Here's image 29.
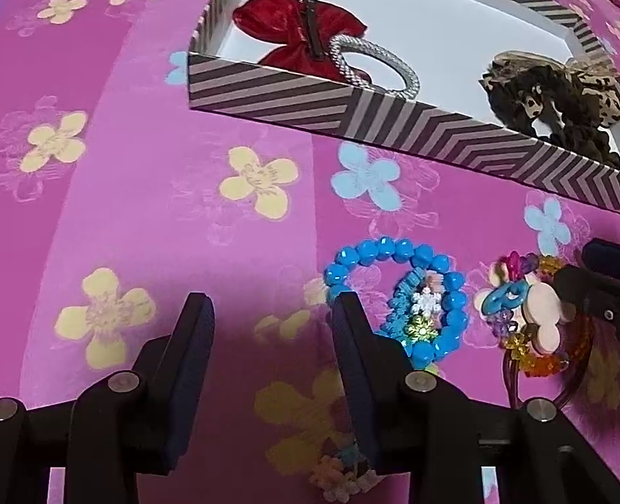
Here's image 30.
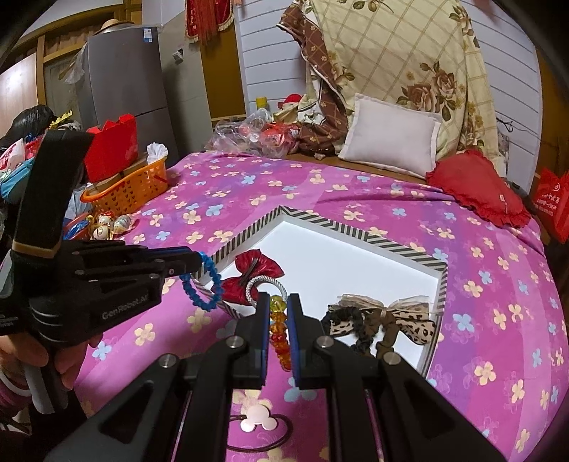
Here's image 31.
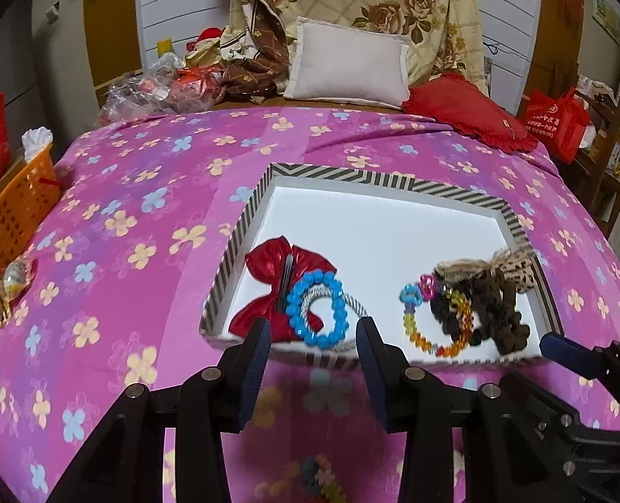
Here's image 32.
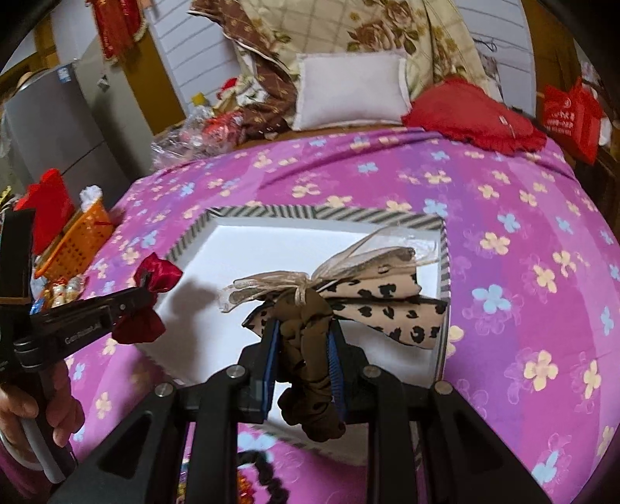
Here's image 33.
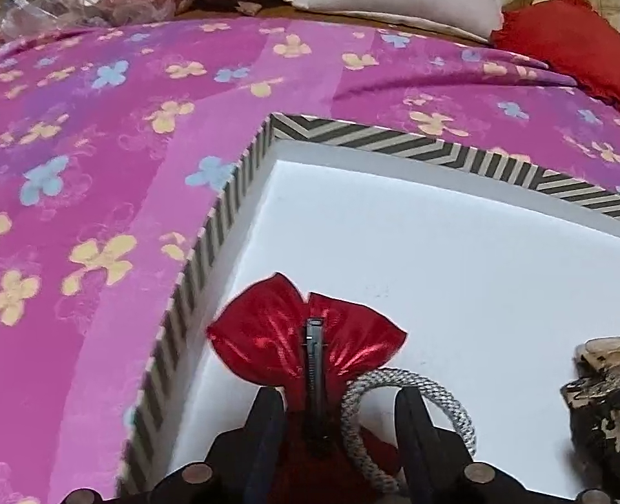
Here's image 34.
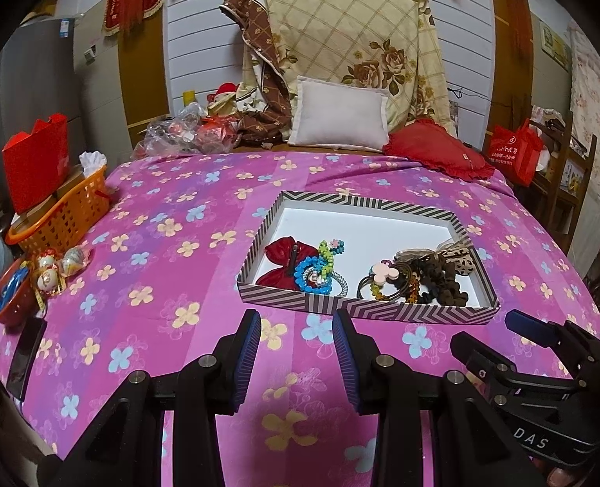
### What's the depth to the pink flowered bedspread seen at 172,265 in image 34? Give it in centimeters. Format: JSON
{"answer_cm": 32.7}

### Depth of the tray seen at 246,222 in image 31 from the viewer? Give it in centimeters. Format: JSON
{"answer_cm": 25.2}

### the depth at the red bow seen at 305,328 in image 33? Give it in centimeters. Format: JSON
{"answer_cm": 15.5}

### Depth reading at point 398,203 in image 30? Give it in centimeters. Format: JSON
{"answer_cm": 46.7}

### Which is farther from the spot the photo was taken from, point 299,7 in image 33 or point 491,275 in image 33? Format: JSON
{"answer": "point 299,7 in image 33"}

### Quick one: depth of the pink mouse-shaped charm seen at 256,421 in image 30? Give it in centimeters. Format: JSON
{"answer_cm": 16.4}

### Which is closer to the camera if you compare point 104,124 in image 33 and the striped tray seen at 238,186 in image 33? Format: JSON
{"answer": "striped tray seen at 238,186 in image 33"}

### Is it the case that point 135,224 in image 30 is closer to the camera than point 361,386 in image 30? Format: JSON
{"answer": false}

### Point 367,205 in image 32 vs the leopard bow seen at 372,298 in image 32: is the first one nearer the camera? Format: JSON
{"answer": false}

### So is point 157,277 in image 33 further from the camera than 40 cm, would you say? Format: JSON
{"answer": false}

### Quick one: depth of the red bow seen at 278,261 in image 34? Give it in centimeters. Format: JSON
{"answer_cm": 32.3}

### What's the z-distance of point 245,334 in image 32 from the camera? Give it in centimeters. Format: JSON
{"answer_cm": 21.9}

